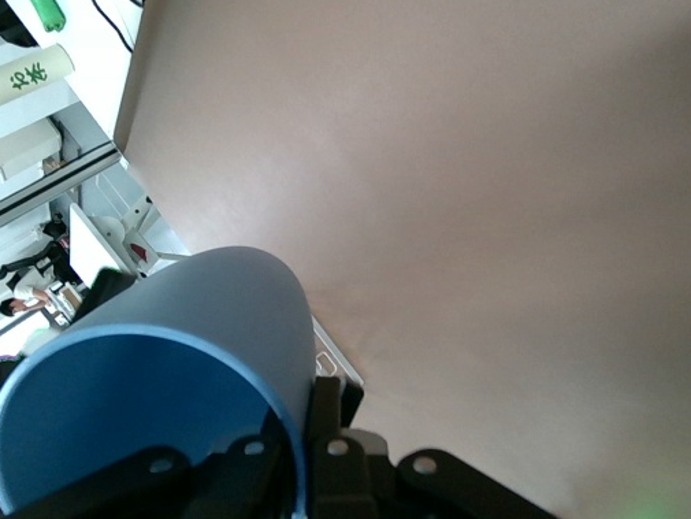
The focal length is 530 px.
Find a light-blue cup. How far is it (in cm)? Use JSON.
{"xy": [181, 363], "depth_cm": 19.8}
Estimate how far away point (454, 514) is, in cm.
9.7
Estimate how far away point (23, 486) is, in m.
0.131
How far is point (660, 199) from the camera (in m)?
0.373
